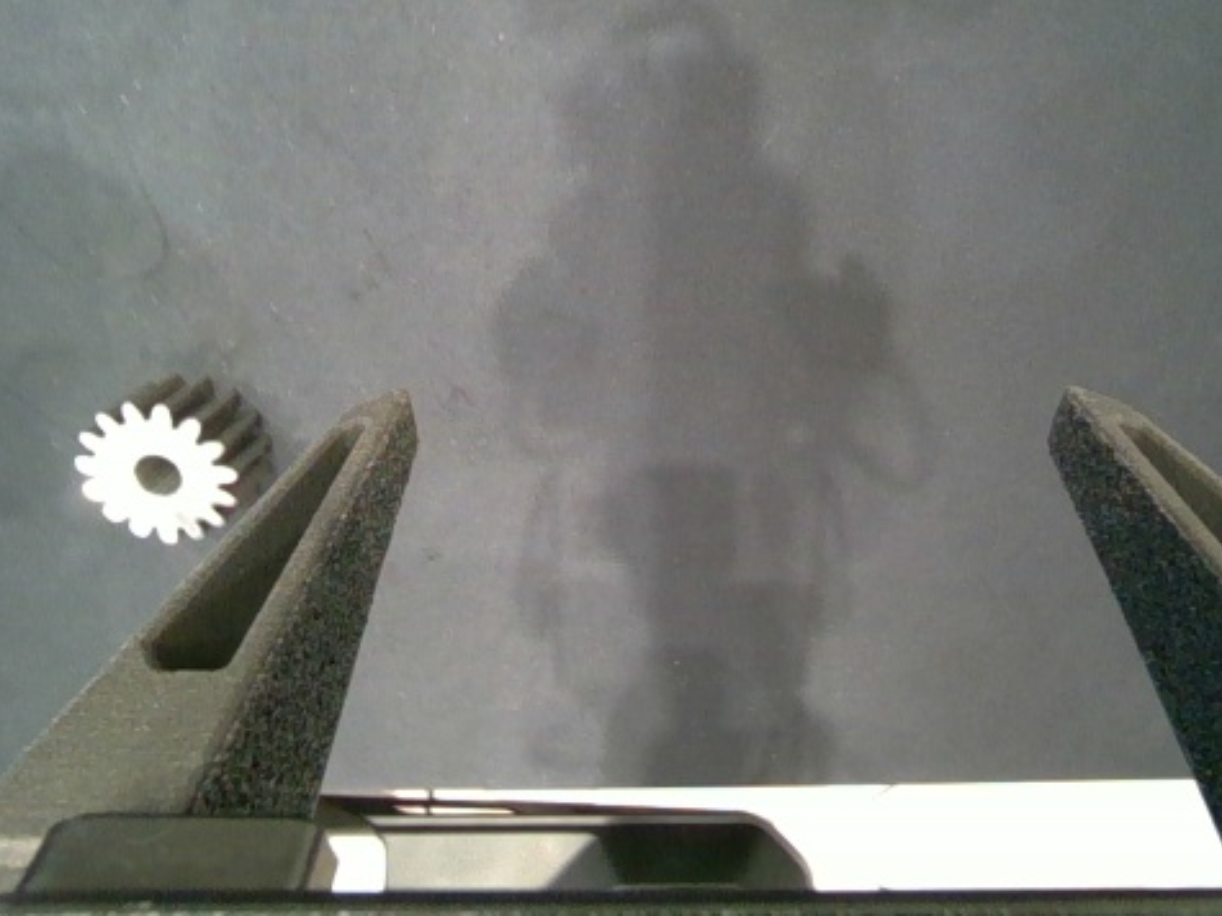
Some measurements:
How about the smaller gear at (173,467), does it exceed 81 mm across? No.
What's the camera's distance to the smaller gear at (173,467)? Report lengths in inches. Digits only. 11.1
